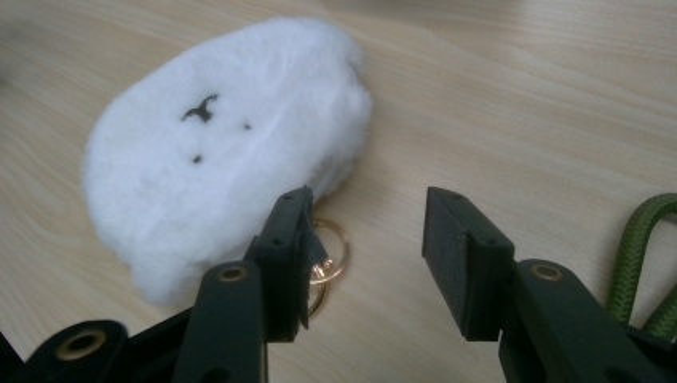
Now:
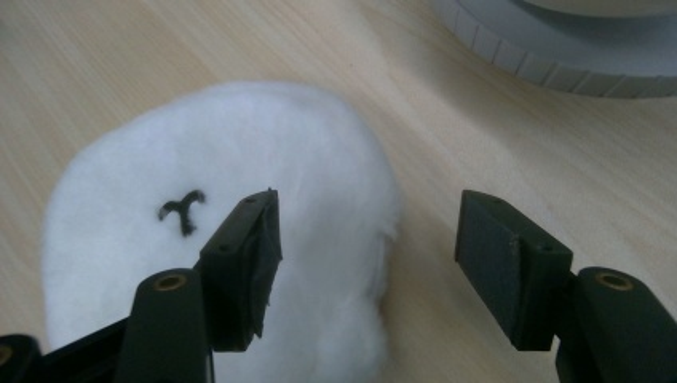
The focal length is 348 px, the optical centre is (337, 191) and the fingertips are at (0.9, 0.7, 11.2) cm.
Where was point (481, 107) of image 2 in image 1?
out of view
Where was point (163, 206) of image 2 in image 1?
[185, 114]
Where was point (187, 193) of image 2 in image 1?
[204, 99]
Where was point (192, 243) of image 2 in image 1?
[214, 125]
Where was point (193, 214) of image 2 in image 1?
[210, 105]
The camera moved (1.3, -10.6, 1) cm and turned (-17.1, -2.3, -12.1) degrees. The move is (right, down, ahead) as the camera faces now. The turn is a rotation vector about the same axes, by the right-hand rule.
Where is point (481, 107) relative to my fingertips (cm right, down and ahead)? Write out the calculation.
Same point in image 1: out of view, so can't triangulate
Estimated depth: about 14.1 cm
Right of the camera = (x - centre x) * depth / focal length = (481 - 337) * 14.1 / 348 = 5.8 cm
Down from the camera = (y - centre y) * depth / focal length = (107 - 191) * 14.1 / 348 = -3.4 cm
From the fingertips = (right, down, depth) - fingertips = (5.8, -3.4, 14.1) - (0.9, 0.7, 11.2) = (4.9, -4.1, 2.9) cm
Between the fingers? no
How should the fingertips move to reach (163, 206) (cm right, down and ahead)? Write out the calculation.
Same point in image 1: (185, 114)
Lens distortion: small
With the camera's turn undone = (185, 114) rotated by (17.1, 2.3, 12.1) degrees = (215, -38)
Shift in y = -38 - 206 = -244 px
Pixels from centre = -38 - 191 = -229 px
Depth = (focal length * move down - pixels from centre * move ahead) / shift = (348 * (-10.6) - (-229) * 1) / (-244) = (-3688.8 - (-229)) / (-244) = -3459.8 / (-244) = 14.2 cm
Right of the camera = (x - centre x) * depth / focal length = (163 - 337) * 14.2 / 348 = -7.1 cm
Down from the camera = (y - centre y) * depth / focal length = (206 - 191) * 14.2 / 348 = 0.6 cm
From the fingertips = (right, down, depth) - fingertips = (-7.1, 0.6, 14.2) - (0.9, 0.7, 11.2) = (-8.0, -0.1, 3.0) cm
Between the fingers? no
